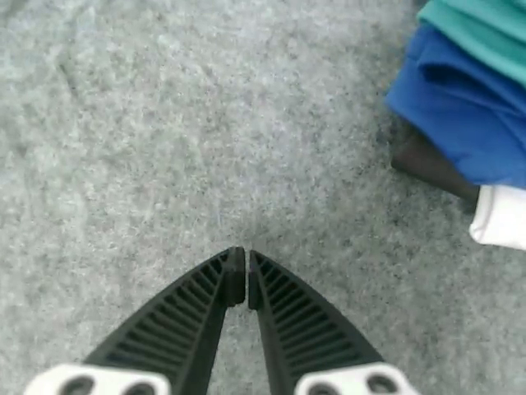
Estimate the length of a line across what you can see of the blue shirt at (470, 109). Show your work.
Physical span: about 2.7 cm
Endpoints: (442, 152), (495, 72)
Span in the image = sqrt((495 - 442)^2 + (152 - 72)^2) = 96 px
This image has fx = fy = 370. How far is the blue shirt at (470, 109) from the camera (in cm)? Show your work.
Distance from the camera = focal length * physical span / span in the image = 370 * 2.7 / 96 = 10.4 cm
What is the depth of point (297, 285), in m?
0.11
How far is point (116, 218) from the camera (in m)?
0.14
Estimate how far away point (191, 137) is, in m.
0.14
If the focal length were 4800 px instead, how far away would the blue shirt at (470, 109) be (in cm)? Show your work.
Distance from the camera = focal length * physical span / span in the image = 4800 * 2.7 / 96 = 135.0 cm
